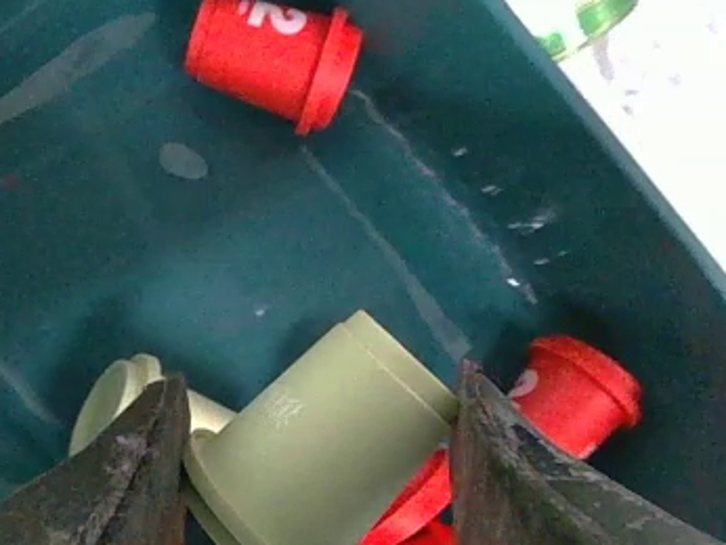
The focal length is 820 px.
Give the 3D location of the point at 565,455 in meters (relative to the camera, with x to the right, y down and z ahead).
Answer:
(0.025, 0.023, 0.107)

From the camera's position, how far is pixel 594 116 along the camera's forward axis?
0.213 metres

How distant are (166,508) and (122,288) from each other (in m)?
0.119

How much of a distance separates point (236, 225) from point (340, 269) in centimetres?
3.4

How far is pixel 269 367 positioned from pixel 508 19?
0.370ft

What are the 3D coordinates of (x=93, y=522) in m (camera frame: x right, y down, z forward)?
(-0.028, 0.026, 0.083)

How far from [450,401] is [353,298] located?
0.118 meters

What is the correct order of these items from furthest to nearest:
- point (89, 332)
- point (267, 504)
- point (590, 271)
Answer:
1. point (590, 271)
2. point (89, 332)
3. point (267, 504)

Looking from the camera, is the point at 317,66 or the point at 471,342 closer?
the point at 317,66

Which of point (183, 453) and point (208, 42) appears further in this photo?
point (208, 42)

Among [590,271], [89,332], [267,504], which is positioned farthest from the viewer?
[590,271]

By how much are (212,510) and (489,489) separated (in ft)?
0.136

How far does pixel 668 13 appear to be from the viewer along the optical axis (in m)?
0.272

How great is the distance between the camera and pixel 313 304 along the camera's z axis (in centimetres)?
24.2

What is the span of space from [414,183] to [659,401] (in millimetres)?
96

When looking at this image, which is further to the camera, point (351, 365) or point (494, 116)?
point (494, 116)

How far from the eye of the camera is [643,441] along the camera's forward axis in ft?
0.815

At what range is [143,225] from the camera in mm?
225

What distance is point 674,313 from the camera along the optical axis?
0.768 feet

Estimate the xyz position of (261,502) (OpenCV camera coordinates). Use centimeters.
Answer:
(-1.5, 3.4, 12.2)

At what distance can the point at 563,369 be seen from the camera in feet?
0.795

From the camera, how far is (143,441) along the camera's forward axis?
111 millimetres

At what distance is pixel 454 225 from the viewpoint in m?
0.261
